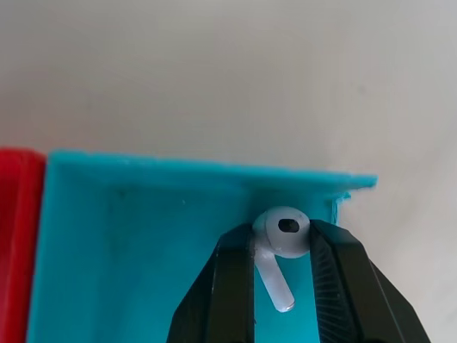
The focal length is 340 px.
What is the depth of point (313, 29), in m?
0.13
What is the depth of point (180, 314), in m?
0.07
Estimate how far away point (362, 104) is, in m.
0.13
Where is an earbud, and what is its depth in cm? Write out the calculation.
Position in the image: (280, 229)
Endpoints: (281, 207), (281, 311)
Size in the image = 311 - 207 = 104 px
True size ≈ 3.1 cm
Distance = focal length · true size / size in the image = 340 · 3.1 / 104 = 10.1 cm
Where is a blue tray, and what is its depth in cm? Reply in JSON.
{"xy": [124, 249], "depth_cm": 10.2}
